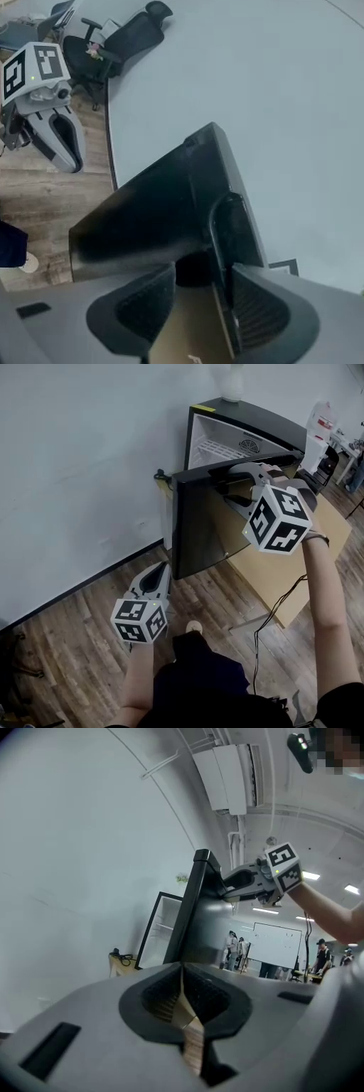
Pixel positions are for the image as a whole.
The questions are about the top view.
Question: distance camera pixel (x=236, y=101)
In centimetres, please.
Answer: 68.4 cm.

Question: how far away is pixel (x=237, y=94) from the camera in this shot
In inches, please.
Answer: I'd estimate 26.7 in.

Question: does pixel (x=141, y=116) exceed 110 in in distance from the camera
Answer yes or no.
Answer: no

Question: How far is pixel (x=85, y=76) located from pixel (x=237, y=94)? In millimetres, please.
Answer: Straight line: 1527 mm.

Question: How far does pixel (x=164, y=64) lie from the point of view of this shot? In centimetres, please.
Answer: I'd estimate 103.0 cm.

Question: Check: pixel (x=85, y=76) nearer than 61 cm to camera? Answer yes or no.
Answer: no

